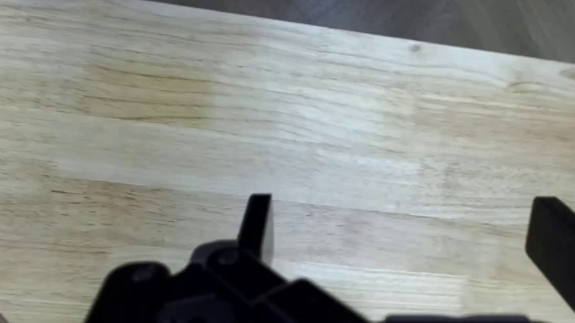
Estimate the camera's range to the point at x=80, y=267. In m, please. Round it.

0.40

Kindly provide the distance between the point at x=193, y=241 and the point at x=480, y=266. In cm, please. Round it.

24

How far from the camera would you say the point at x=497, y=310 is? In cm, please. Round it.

42

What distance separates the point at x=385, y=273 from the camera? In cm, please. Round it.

40

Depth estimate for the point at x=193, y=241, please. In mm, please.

394

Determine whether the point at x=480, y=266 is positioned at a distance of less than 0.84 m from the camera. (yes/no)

Yes

